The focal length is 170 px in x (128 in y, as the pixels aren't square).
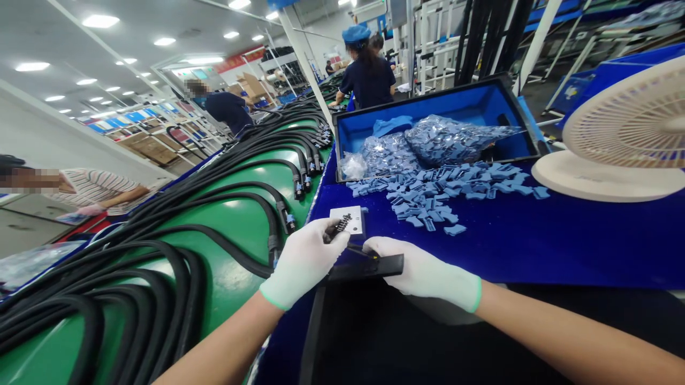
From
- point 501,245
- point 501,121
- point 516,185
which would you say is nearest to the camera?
point 501,245

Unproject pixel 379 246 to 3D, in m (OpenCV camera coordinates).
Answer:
(0.054, 0.119, 0.279)

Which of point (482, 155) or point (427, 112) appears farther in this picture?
point (427, 112)

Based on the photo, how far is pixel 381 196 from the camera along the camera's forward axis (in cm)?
52.6

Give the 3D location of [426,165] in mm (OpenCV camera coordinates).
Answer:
(321, -147, 688)

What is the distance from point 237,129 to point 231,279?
7.887ft

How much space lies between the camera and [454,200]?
0.449 m

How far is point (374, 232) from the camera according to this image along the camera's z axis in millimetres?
441

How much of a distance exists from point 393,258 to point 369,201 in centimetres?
30.5

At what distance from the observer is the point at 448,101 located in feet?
2.241

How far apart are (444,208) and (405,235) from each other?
5.25 inches

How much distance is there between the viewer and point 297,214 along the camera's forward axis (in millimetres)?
652

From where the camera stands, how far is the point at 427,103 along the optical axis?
2.263 ft

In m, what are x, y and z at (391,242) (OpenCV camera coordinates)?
(0.074, 0.111, 0.281)

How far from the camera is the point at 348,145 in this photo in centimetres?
83.1

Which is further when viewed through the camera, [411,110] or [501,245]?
[411,110]

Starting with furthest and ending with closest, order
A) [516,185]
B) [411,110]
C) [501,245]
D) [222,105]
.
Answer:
[222,105], [411,110], [516,185], [501,245]

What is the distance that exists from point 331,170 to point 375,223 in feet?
1.373

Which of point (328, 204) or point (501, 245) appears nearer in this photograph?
point (501, 245)

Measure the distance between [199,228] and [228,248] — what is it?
0.879 feet

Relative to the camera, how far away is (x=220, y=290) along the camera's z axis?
0.489 m

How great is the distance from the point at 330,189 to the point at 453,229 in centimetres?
41.2

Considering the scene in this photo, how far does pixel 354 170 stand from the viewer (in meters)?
0.638
